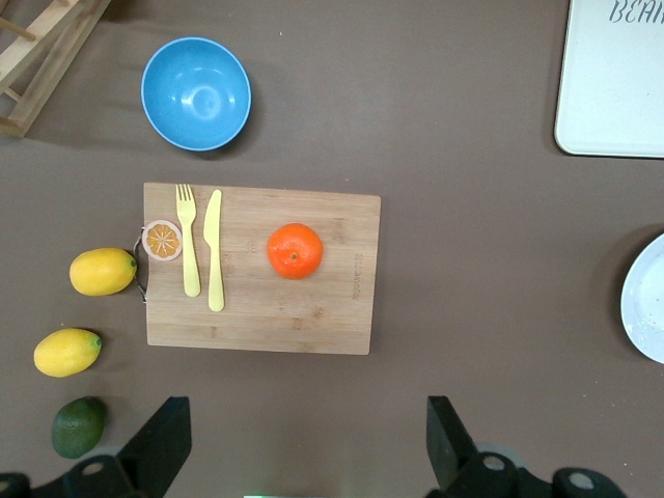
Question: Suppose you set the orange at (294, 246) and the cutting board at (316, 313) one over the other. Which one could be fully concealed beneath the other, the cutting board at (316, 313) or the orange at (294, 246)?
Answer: the orange

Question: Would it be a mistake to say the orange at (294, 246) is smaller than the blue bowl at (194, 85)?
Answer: no

